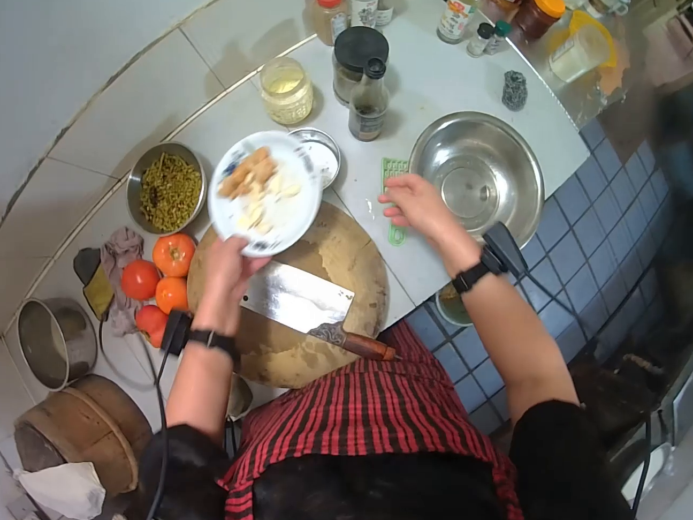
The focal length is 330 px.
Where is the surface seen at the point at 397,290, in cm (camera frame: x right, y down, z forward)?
(10.2, 6.1, 64.5)

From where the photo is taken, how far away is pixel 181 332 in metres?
0.400

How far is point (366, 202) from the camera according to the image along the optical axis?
0.648 meters

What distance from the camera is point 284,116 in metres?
0.562

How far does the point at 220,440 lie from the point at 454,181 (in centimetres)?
62.2

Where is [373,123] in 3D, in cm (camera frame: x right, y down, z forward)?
(5.1, -24.2, 55.2)

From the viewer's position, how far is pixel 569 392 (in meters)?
0.303

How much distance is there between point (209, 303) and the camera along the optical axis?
0.413m

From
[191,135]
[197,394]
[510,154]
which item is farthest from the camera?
[191,135]

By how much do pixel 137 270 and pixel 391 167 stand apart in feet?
1.826

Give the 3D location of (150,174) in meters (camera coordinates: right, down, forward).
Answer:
(-0.411, -0.178, 0.586)

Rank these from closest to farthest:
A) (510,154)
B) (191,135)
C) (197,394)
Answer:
(197,394) < (510,154) < (191,135)

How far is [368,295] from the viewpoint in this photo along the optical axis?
0.585m

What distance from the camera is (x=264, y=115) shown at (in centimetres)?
67.0

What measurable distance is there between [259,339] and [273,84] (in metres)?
0.500

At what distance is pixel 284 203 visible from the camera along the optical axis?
1.614 feet

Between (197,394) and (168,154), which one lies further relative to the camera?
(168,154)

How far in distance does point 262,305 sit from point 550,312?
1561 mm

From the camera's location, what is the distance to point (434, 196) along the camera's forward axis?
0.429 meters

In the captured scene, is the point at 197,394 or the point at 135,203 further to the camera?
the point at 135,203

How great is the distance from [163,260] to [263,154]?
287mm

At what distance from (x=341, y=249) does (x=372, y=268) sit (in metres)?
0.063

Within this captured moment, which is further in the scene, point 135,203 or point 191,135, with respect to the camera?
point 191,135
